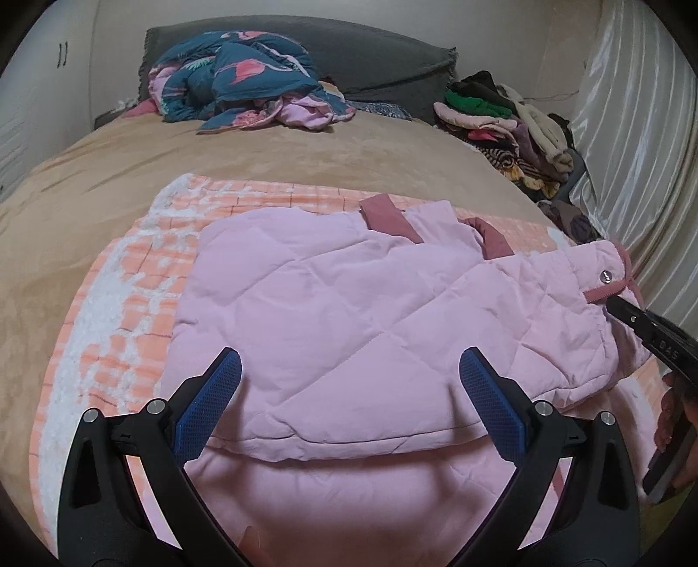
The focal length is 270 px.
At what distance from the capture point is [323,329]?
5.83 inches

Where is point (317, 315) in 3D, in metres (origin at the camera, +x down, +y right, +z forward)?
(0.022, -0.018, 0.153)

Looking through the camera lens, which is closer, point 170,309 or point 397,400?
point 397,400

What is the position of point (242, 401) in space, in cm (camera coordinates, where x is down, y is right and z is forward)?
(6.2, -5.3, 11.6)

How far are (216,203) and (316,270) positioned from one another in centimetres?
26.6

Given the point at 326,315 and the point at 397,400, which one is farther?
the point at 326,315

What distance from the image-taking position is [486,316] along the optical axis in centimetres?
17.4

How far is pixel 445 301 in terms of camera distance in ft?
0.581

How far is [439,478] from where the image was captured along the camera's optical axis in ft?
0.428

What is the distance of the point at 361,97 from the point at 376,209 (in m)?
1.540

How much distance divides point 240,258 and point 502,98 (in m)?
1.817

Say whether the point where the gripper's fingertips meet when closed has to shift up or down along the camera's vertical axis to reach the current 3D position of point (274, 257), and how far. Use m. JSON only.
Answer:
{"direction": "up", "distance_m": 0.048}

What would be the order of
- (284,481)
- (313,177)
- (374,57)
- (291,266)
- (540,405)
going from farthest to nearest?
(374,57) > (313,177) > (291,266) > (284,481) > (540,405)

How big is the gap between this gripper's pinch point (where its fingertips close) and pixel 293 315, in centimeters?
4.0

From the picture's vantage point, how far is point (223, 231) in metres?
0.194

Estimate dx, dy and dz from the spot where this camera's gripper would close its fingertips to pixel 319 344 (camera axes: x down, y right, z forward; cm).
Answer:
(0.2, -1.6, 1.1)

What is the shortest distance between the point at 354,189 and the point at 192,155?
395 mm

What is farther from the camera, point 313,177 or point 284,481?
point 313,177

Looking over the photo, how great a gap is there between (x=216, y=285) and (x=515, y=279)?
0.241 m

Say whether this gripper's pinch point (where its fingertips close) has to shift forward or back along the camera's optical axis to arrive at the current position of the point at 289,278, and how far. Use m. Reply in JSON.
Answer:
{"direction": "forward", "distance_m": 0.037}

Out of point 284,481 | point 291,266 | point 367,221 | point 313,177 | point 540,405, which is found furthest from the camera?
point 313,177

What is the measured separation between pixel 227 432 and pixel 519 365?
0.602 ft

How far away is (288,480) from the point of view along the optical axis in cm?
11.7

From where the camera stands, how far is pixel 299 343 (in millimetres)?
141

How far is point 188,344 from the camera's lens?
5.33 inches

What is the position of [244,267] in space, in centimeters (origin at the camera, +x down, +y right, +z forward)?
(-0.7, -7.0, 17.0)

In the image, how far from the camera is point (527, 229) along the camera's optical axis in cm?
55.0
